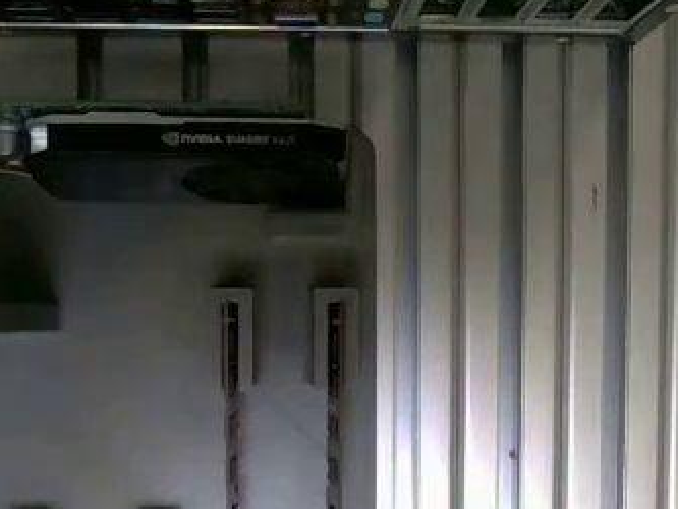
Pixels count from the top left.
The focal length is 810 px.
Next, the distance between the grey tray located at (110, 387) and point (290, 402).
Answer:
It's about 0.066 metres.
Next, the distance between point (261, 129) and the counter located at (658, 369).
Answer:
It's about 0.184 metres.
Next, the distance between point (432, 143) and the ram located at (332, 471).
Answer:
It's about 0.127 metres.
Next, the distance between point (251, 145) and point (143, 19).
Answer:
It's about 0.092 metres.
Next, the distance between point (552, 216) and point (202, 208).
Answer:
It's about 0.130 metres.
